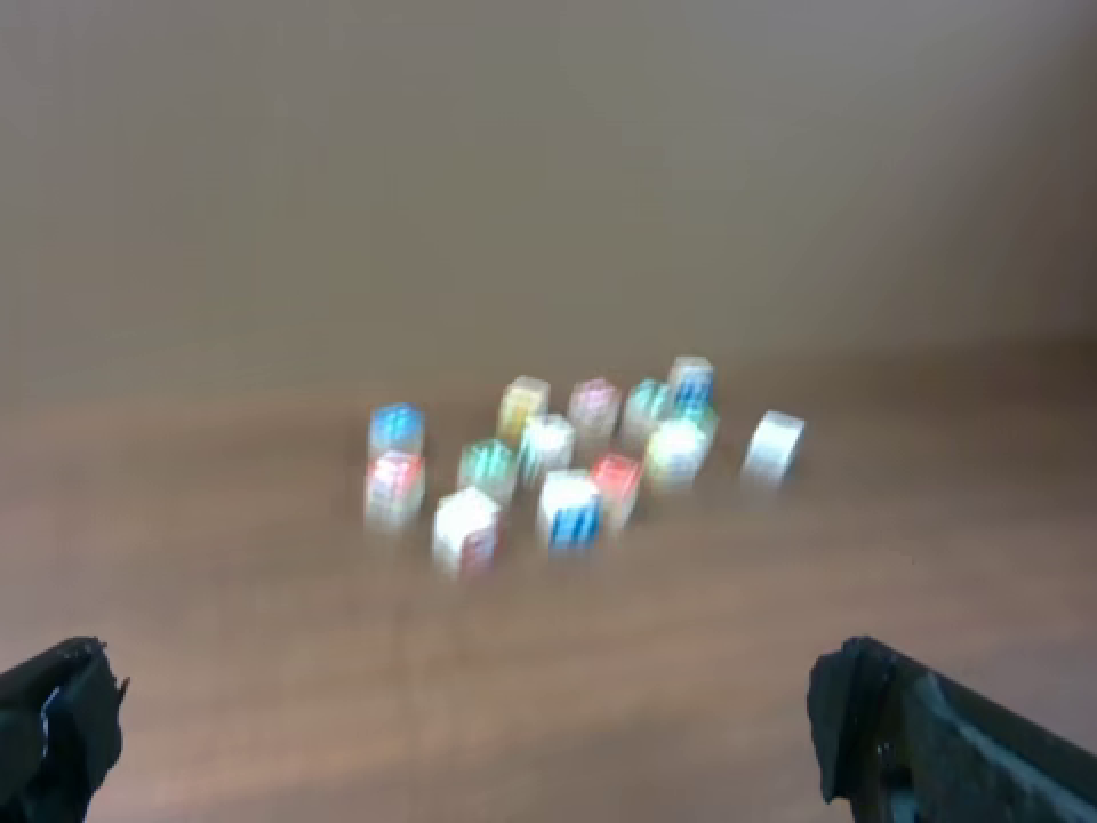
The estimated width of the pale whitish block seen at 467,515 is 4 cm.
